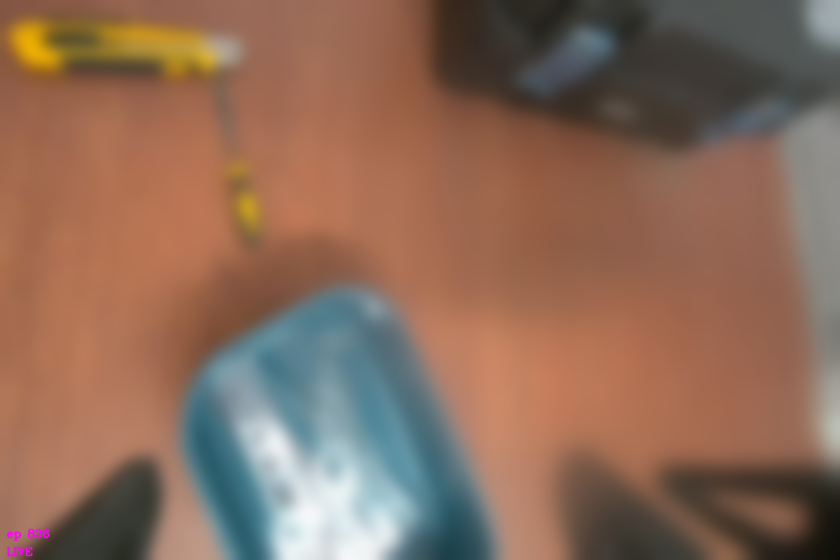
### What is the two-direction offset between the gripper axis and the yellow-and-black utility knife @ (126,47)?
left 7.1in, up 2.2in

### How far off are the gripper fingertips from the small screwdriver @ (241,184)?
about 11.2in

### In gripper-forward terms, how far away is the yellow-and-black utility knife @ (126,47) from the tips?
about 11.3in

